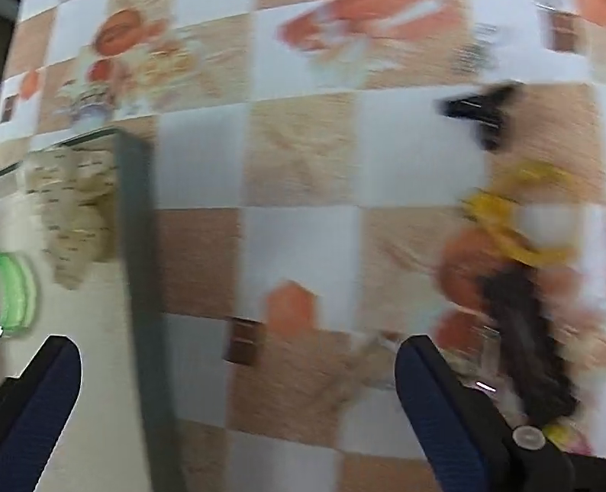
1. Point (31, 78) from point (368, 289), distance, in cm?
approximately 33 cm
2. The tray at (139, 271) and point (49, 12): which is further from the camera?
point (49, 12)
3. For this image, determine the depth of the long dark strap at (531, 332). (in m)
approximately 0.20 m
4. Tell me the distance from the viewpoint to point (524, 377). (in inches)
approximately 8 in
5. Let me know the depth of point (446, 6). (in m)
approximately 0.23 m
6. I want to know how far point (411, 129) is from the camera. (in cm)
approximately 24 cm
